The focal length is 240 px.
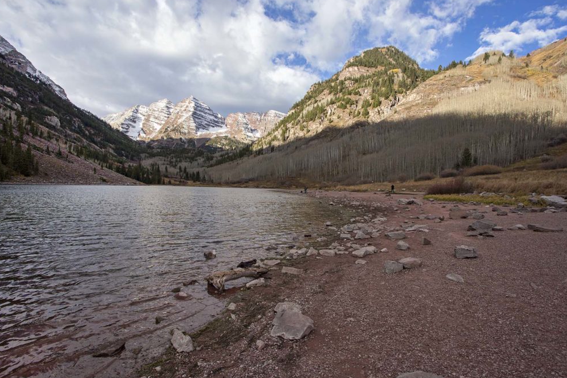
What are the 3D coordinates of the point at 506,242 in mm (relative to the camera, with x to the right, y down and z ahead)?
(9515, 2291, 10205)

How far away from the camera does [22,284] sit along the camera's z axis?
8508 millimetres

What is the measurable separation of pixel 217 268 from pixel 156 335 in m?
4.56

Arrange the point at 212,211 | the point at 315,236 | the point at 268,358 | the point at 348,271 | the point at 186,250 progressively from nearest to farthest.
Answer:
1. the point at 268,358
2. the point at 348,271
3. the point at 186,250
4. the point at 315,236
5. the point at 212,211

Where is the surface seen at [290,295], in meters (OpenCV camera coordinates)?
(0.24, 3.29, 7.44)

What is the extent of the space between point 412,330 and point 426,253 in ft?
20.4

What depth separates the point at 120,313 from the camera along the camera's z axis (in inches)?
267

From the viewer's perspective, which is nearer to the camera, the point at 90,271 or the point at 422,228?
the point at 90,271

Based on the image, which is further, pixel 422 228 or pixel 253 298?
pixel 422 228

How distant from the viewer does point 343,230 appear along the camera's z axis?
17.2 m

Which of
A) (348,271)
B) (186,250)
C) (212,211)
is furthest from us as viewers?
(212,211)

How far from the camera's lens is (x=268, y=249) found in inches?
518

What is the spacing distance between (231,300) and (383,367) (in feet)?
15.8

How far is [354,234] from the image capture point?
15.6 meters

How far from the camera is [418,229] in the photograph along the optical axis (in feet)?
49.5

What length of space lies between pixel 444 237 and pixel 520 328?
9245 millimetres

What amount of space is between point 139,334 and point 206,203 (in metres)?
37.9

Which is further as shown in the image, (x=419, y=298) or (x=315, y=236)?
(x=315, y=236)

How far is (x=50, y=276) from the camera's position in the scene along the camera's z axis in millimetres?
9326

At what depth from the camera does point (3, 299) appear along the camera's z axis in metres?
7.54

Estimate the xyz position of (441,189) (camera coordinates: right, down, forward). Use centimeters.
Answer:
(2625, 7, 3988)

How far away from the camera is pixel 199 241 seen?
15111 mm

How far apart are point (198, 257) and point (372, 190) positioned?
63.7 meters
